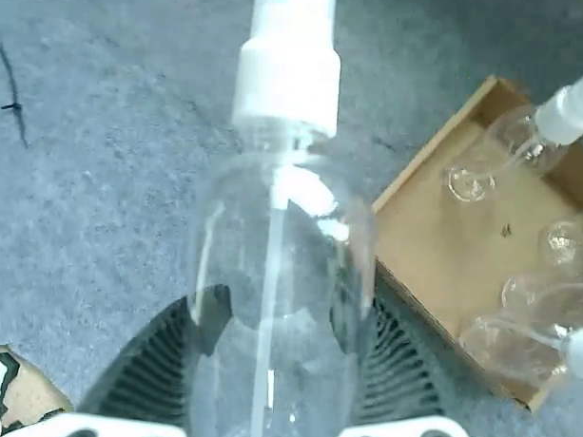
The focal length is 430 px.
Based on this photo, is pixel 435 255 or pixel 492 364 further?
pixel 435 255

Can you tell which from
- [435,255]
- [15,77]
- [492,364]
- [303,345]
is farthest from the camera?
[15,77]

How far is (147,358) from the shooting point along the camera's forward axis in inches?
4.32

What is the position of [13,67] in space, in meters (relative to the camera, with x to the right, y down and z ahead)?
(-0.218, -0.119, 0.339)

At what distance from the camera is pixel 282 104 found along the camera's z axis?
0.368 ft

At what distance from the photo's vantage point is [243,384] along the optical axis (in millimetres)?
114

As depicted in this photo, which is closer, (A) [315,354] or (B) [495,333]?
(A) [315,354]

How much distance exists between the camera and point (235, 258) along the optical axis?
0.114 meters

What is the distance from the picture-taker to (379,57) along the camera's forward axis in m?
0.342

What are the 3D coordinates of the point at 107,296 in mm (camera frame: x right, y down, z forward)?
(-129, 55, 304)

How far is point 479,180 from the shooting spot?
12.66 inches

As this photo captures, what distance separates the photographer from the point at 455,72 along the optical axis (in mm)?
340

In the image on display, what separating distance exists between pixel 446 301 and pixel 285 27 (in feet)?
0.806

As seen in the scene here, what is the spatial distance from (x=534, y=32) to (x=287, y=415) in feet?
1.209

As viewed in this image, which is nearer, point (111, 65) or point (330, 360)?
point (330, 360)

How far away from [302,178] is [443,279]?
0.227 m

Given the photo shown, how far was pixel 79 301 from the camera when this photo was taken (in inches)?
11.92

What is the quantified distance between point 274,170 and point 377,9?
295mm

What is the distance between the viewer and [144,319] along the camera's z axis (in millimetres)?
300

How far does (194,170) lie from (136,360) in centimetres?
23.0

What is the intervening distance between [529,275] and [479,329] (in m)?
0.055

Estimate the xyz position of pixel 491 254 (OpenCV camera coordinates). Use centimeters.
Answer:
(14.6, 2.6, 31.1)

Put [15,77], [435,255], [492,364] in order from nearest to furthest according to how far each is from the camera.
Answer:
1. [492,364]
2. [435,255]
3. [15,77]
